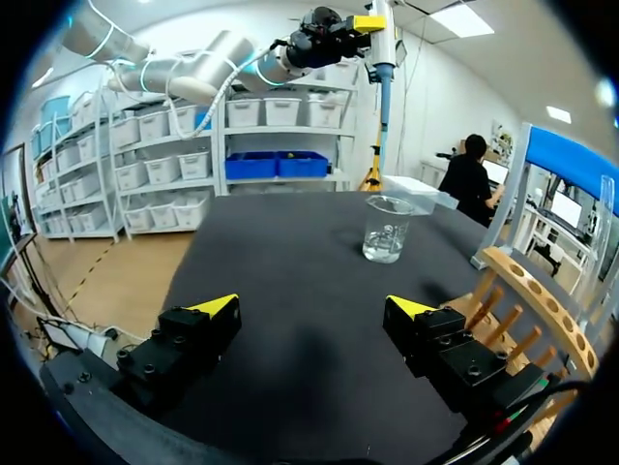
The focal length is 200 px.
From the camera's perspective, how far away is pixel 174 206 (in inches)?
59.70

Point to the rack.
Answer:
(532, 299)

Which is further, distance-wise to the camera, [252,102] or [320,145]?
[320,145]

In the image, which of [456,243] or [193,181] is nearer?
[456,243]

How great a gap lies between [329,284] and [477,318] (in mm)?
174

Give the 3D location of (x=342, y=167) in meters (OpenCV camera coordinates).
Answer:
(0.319, -0.650, 2.165)

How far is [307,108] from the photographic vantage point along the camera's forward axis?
1.504m

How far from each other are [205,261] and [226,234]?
0.255ft

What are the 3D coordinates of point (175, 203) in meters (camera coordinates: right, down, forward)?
(-1.263, -0.205, 1.553)

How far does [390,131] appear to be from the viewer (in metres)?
2.158

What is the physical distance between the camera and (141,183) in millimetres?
1397

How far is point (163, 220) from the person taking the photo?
1531mm

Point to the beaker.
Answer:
(386, 230)

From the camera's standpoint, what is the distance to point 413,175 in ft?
8.343

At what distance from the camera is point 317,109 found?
1.462 metres

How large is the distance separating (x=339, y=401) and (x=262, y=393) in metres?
0.059

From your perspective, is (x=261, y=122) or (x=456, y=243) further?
(x=261, y=122)

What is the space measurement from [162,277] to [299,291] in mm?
1505

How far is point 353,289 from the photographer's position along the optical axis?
0.231 m
